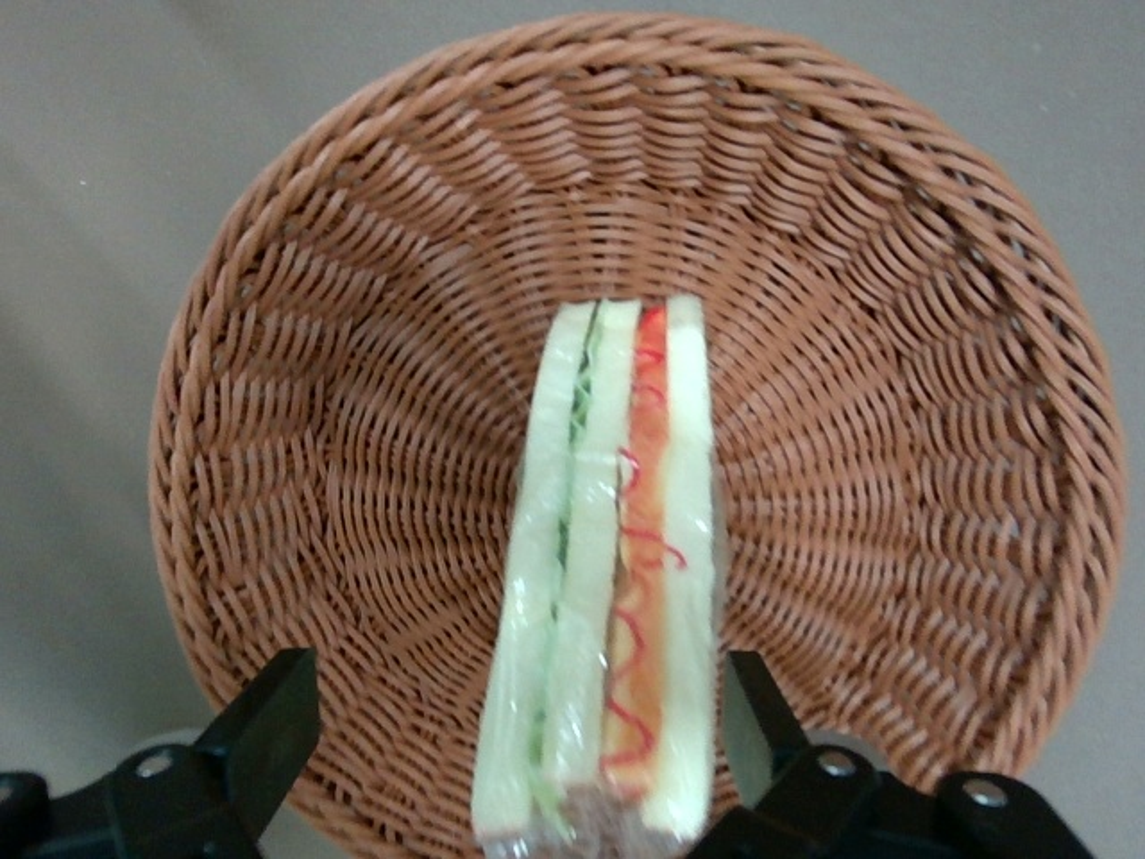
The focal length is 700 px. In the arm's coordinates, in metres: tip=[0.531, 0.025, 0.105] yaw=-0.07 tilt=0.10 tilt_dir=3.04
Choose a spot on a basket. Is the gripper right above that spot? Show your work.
Basket: pixel (920, 437)
Going straight down, the gripper lands at: (525, 661)
Gap right in the picture ≈ 0.123 m
Gap up in the picture ≈ 0.039 m
Picture right, in the arm's axes = (cos(yaw), sin(yaw)) = (cos(-0.07), sin(-0.07)) = (0.998, -0.070)
Picture up, in the arm's axes = (-sin(yaw), cos(yaw)) = (0.070, 0.998)
Move = gap right * picture right + gap up * picture up = 0.123 * (0.998, -0.070) + 0.039 * (0.070, 0.998) = (0.125, 0.030) m
Goal = tip + move = (0.531, 0.025) + (0.125, 0.030) = (0.656, 0.055) m
Distance to move = sqrt(0.125^2 + 0.030^2) = 0.129 m
Lined up (within 0.02 m)? 0.129 >= 0.02, so no
